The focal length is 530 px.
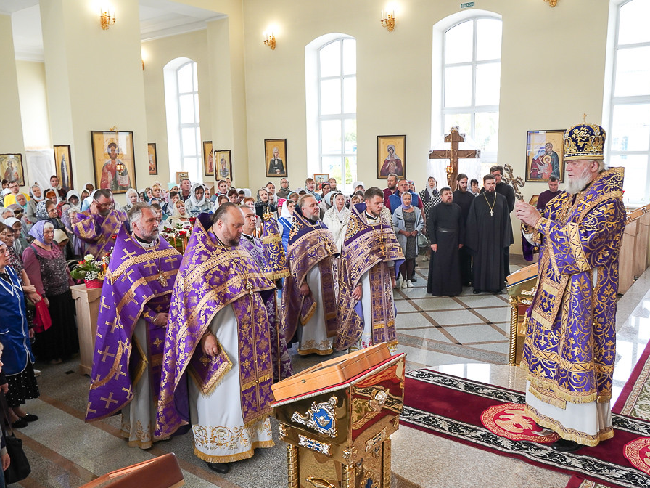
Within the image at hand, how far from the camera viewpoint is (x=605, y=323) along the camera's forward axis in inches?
136

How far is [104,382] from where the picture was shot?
143 inches

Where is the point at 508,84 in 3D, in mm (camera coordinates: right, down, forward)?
(3821, -3309, 11147)

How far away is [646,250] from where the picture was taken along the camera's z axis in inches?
390

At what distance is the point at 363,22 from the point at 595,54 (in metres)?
5.28

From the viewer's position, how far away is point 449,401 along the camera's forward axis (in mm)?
4448

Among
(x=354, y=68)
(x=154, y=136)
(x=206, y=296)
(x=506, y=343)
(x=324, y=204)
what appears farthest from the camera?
(x=154, y=136)

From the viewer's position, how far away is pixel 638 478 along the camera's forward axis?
3280mm

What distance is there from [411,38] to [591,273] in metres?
10.1

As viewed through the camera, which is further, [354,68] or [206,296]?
[354,68]

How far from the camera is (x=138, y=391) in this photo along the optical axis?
3.82 metres

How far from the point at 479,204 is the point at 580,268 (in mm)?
5078

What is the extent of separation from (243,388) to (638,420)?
2.98 metres

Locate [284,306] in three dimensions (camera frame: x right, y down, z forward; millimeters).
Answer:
(-418, 650, 5531)

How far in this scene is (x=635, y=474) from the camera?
3323 mm

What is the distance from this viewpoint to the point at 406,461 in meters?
3.61

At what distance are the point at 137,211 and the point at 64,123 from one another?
8460 mm

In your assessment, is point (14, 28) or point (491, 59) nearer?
point (491, 59)

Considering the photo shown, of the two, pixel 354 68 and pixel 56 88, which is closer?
pixel 56 88

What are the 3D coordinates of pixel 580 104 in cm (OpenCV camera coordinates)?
(499, -273, 1049)

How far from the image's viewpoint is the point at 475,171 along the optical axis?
38.8 ft

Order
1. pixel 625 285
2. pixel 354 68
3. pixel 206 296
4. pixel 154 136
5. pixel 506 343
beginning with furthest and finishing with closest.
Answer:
1. pixel 154 136
2. pixel 354 68
3. pixel 625 285
4. pixel 506 343
5. pixel 206 296

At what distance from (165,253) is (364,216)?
217 centimetres
